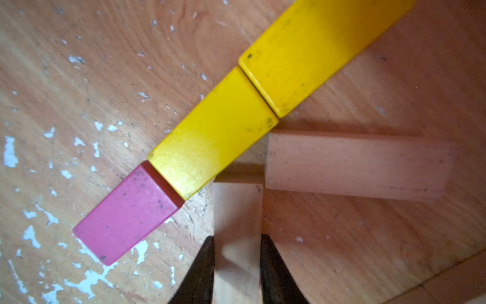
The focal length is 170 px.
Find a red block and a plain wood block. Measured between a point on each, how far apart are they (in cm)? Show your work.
Red block: pixel (144, 201), depth ≈ 8.5 cm
Plain wood block: pixel (237, 189), depth ≈ 8.2 cm
Gap in the image plane ≈ 4.6 cm
Depth gap = 8.5 - 8.2 = 0.3 cm
Total distance = √(gap in the image plane² + depth gap²) = √(4.6² + 0.3²) = 4.6 cm
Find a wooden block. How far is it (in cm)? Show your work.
Location: (233, 117)
Edges: (164, 177), (258, 93)
Size in pixels = √((258 - 164)² + (177 - 93)²) = 126 px
True size ≈ 5.7 cm
Distance = focal length · true size / size in pixels = 170 · 5.7 / 126 = 7.7 cm
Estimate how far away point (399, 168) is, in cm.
7.2
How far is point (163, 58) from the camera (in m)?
0.085
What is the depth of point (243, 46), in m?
0.080
